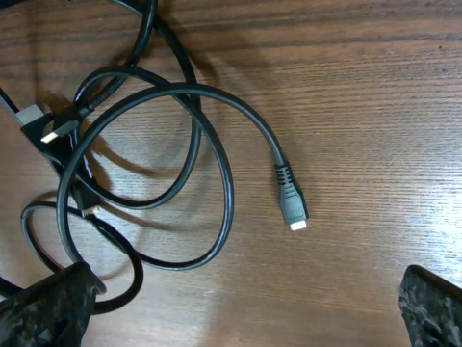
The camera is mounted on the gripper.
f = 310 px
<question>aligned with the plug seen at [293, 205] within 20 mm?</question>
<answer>No</answer>
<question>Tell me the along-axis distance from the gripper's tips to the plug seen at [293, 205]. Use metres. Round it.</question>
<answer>0.09</answer>
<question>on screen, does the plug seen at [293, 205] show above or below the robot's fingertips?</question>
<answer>Above</answer>
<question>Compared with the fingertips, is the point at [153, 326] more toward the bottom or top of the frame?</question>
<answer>Bottom</answer>
